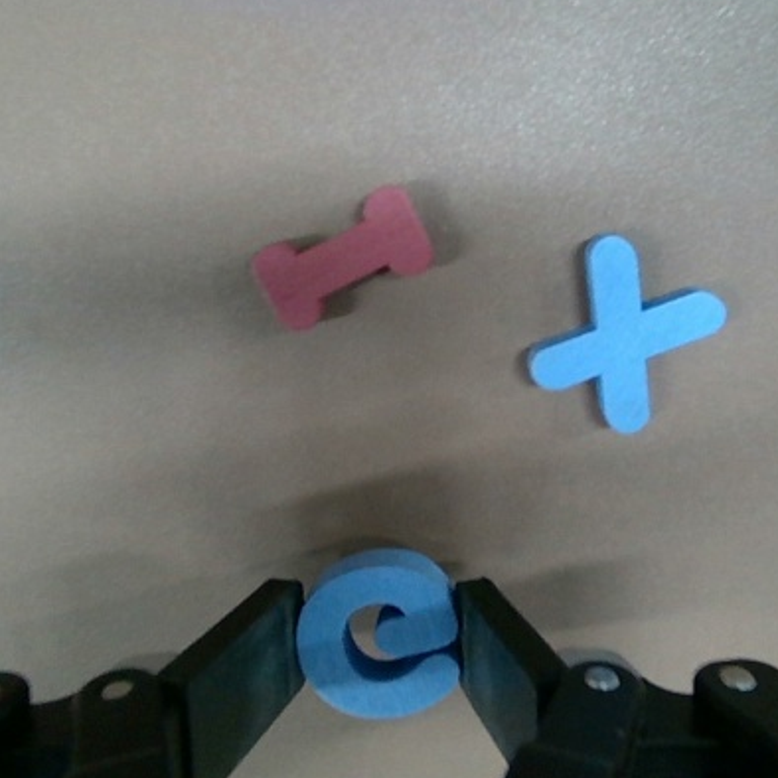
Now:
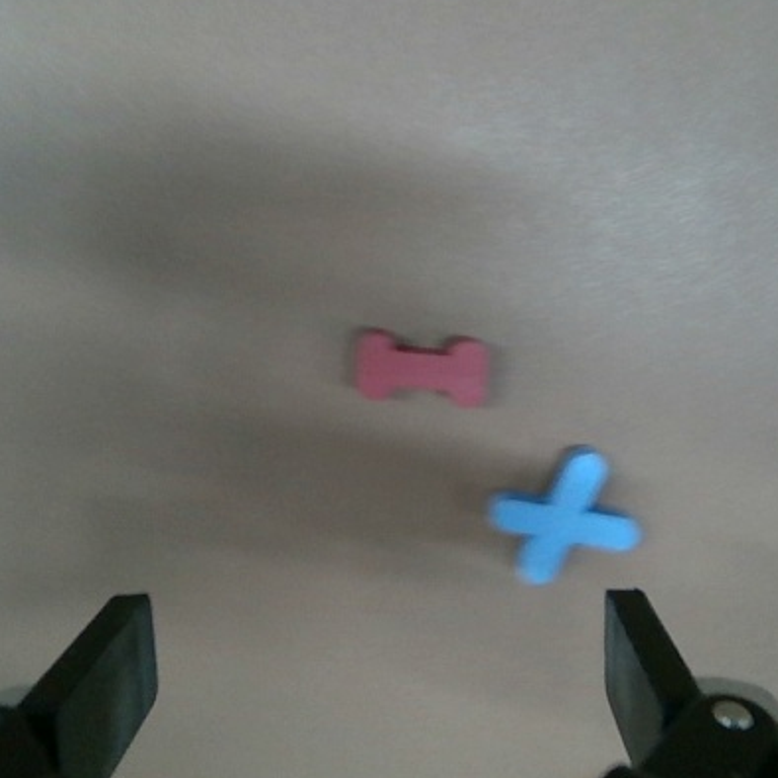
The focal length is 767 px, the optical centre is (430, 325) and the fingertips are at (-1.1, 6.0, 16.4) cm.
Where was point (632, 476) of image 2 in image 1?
[672, 239]
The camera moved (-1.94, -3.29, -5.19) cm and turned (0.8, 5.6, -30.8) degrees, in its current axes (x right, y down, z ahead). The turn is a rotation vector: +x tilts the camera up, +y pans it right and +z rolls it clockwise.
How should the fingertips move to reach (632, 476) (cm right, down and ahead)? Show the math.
In image 1: (672, 239)
Lens distortion: small
Corrected for the turn = (672, 239) rotated by (-0.8, -5.6, 30.8) degrees = (602, 364)
Disparity in y = 364 - 476 = -112 px
Pixels from centre = 364 - 325 = 39 px
Depth = (focal length · move down - pixels from centre · move ahead) / disparity = (767 · (-3.29) - 39 · (-5.19)) / (-112) = (-2523.43 - (-202.41)) / (-112) = -2321.02 / (-112) = 20.7 cm
Right of the camera = (x - centre x) · depth / focal length = (632 - 430) · 20.7 / 767 = 5.5 cm
Down from the camera = (y - centre y) · depth / focal length = (476 - 325) · 20.7 / 767 = 4.1 cm
From the fingertips = (right, down, depth) - fingertips = (5.5, 4.1, 20.7) - (-1.1, 6.0, 16.4) = (6.6, -1.9, 4.3) cm
Is that point where the fingertips would close? no
